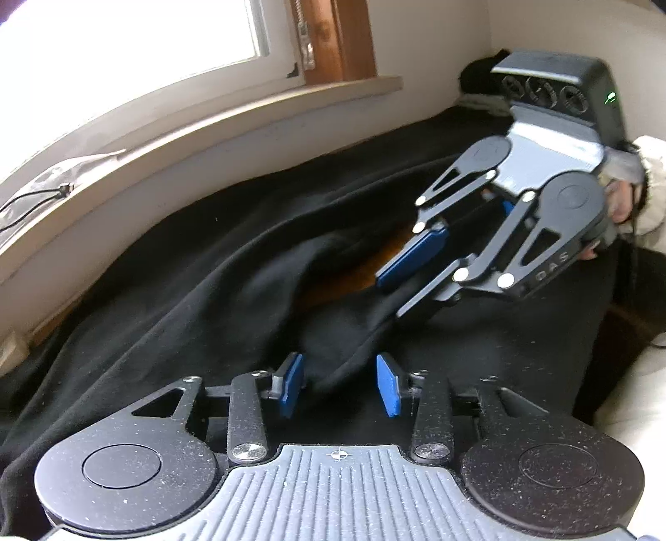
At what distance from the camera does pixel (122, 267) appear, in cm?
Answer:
27.8 centimeters
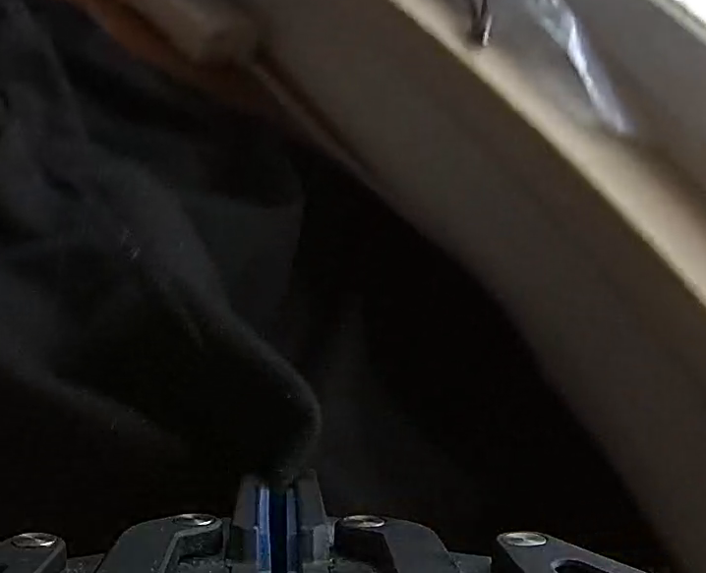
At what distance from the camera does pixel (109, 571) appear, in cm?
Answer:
7.5 centimeters
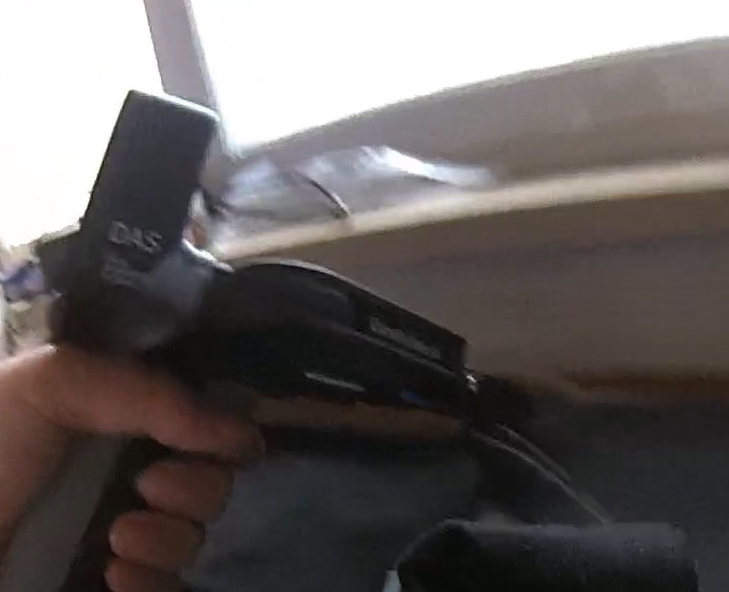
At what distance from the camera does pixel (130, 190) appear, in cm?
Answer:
21.5 centimeters
